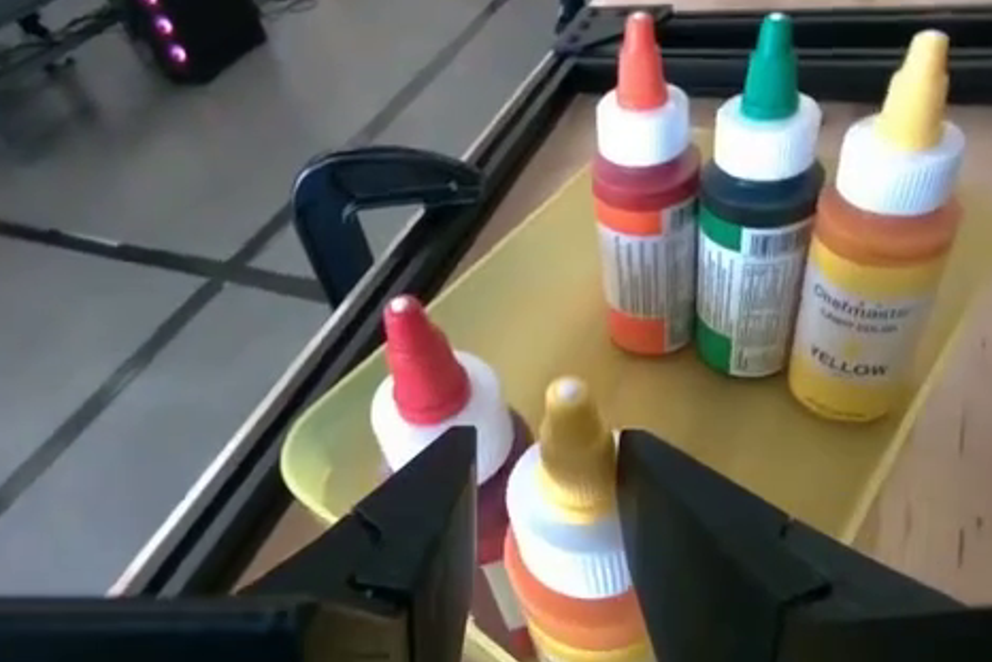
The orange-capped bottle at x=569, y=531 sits 0.01 m from the gripper's fingertips.
